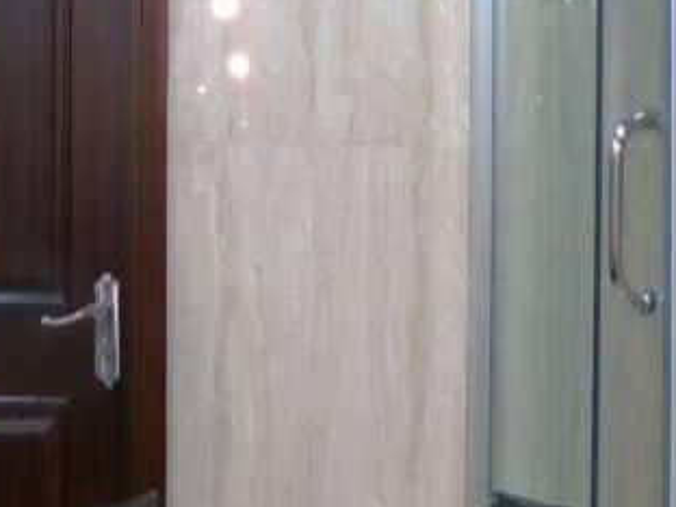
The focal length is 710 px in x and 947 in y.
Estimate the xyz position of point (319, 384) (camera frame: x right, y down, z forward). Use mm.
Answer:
(-32, 161, 1135)

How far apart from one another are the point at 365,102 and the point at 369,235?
0.529 feet

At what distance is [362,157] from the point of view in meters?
1.147

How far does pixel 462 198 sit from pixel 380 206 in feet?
0.445

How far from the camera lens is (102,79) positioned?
3.887ft

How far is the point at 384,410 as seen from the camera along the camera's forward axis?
3.764 ft

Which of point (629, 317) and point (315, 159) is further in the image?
point (315, 159)

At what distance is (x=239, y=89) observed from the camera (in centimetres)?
112.6

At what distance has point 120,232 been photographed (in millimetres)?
1183

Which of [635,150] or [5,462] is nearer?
[635,150]

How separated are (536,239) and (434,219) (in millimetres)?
181

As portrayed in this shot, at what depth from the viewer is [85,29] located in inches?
46.59

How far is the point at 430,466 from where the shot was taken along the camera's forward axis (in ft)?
3.788

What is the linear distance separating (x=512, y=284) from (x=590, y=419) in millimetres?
325

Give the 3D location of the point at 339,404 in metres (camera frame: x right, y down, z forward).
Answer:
(0.000, 0.185, 1.139)

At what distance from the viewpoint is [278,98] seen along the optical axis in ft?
3.718

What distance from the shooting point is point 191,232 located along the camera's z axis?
1113 millimetres

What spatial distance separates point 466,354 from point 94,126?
27.29 inches

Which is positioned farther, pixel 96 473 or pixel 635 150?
pixel 96 473

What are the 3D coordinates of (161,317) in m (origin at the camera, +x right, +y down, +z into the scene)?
(-0.281, 0.077, 1.090)

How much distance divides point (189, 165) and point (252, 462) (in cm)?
37.4
